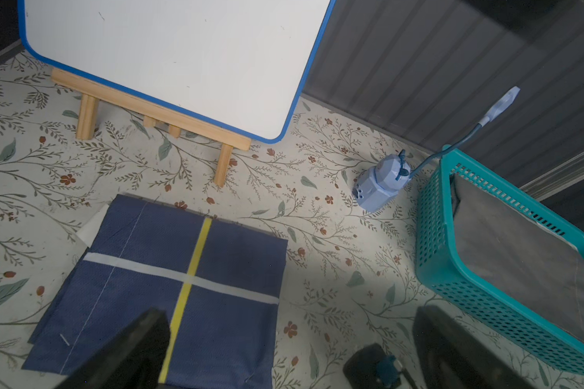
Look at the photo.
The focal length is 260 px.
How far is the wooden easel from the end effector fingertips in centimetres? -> 32.7 cm away.
